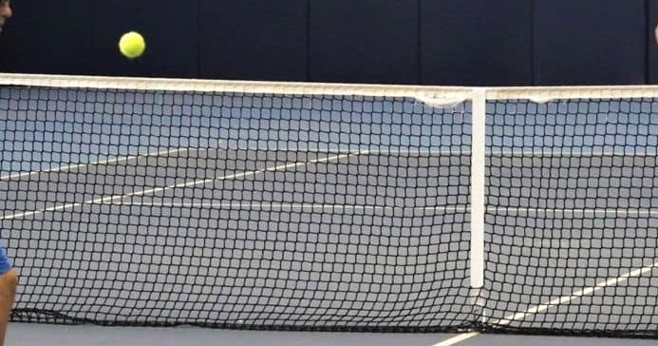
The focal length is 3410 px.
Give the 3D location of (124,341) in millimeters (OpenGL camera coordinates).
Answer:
(-725, -599, -12110)

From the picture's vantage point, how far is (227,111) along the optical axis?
2893 centimetres

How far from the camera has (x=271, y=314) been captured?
42.6 ft

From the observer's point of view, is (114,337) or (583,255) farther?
(583,255)

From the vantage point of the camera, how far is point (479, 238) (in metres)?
13.0

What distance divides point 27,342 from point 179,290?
6.14ft

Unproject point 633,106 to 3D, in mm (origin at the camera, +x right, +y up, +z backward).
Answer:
(2691, 583, -30100)

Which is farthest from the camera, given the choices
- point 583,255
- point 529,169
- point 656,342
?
point 529,169

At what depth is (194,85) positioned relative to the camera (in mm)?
13200

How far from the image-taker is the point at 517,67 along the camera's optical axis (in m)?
31.3

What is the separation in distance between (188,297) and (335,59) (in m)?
18.6

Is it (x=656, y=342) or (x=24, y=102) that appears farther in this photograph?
(x=24, y=102)

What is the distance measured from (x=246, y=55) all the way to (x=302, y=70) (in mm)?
573

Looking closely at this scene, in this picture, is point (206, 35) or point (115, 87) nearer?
point (115, 87)

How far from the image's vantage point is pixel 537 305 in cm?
1306

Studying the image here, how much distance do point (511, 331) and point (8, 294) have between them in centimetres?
329

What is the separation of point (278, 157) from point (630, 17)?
889cm

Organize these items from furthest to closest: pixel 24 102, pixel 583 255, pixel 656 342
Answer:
pixel 24 102
pixel 583 255
pixel 656 342

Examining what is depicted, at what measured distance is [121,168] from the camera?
70.2 feet

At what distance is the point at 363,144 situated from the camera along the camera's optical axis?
78.4ft

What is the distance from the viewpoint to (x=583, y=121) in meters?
27.5

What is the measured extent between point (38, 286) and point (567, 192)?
574cm

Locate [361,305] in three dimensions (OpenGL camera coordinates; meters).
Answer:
(0.13, -0.51, -13.24)
